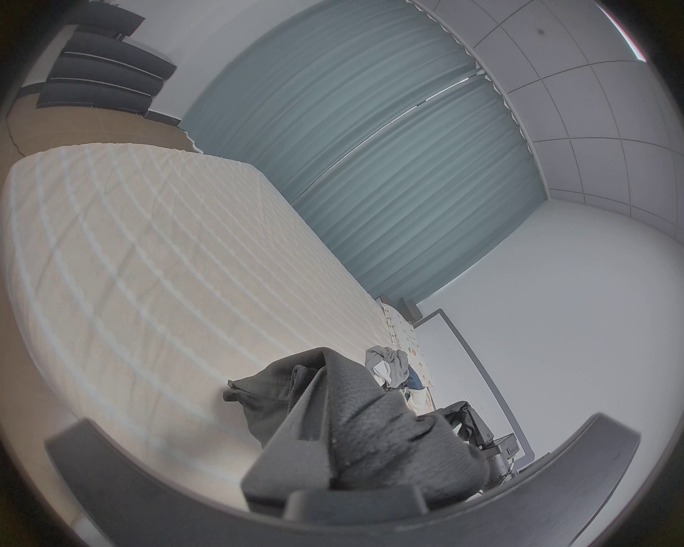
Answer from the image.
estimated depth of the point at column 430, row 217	165 centimetres
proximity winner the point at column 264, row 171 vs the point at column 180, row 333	The point at column 180, row 333
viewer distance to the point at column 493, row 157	136 centimetres
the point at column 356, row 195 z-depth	159 centimetres
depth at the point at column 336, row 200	161 centimetres
